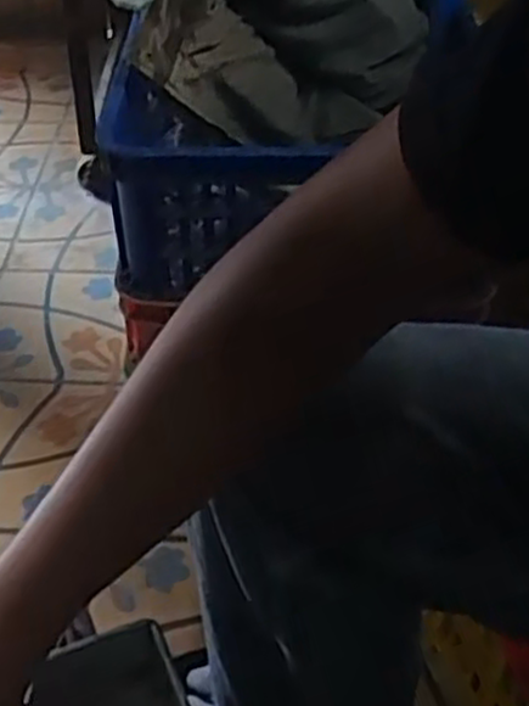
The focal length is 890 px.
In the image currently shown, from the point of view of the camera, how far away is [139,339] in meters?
1.003

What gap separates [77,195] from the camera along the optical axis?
1582 mm

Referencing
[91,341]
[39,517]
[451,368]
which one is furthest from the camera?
[91,341]

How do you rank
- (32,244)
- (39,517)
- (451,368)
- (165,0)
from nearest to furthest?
(39,517)
(451,368)
(165,0)
(32,244)

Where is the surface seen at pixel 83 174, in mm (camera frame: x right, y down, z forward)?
(-325, -319, 1568)

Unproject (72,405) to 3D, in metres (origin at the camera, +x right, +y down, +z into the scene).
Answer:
(-0.265, 0.073, 1.231)

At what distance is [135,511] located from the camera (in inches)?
17.47

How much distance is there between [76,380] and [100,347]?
0.230ft

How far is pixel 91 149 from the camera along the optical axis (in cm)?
153.4

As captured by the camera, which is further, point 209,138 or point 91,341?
point 91,341

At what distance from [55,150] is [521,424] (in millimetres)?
1417

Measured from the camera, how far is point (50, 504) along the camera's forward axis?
1.402 ft

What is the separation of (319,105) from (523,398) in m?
0.628

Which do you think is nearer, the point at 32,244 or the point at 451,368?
the point at 451,368

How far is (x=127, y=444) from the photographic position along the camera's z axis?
0.435 meters

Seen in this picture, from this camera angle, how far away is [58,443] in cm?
118.2

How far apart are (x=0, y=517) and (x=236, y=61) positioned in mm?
612

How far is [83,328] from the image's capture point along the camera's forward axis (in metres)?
1.339

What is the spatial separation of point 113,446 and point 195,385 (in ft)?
0.161

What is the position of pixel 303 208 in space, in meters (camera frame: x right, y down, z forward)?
(0.019, -0.071, 0.436)

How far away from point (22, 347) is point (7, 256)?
0.246 meters

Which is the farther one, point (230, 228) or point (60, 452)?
point (60, 452)

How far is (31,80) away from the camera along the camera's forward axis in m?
1.934
